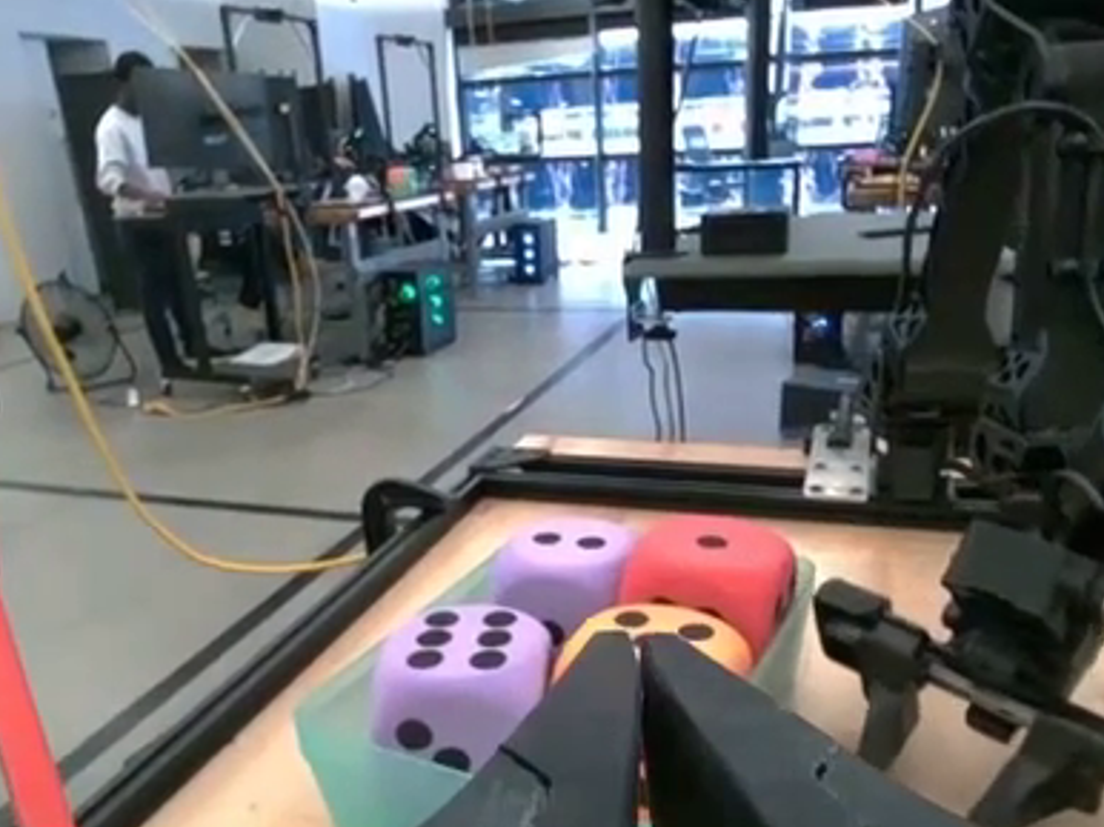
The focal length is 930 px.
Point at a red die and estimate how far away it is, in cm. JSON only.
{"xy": [707, 565], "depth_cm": 45.1}
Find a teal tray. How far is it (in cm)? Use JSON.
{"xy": [384, 788], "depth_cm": 39.1}
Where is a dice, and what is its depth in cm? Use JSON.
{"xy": [461, 665], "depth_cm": 41.0}
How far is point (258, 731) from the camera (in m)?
0.51
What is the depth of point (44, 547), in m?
2.87
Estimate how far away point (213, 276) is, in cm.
474.5
